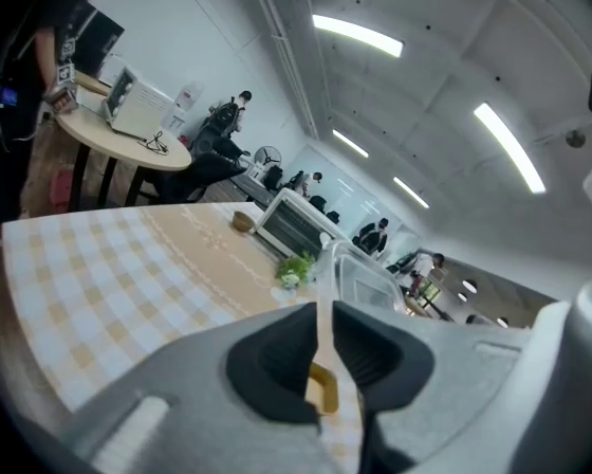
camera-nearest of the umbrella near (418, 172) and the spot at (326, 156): No umbrella in this image
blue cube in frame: No
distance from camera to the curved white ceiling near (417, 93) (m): 1.70
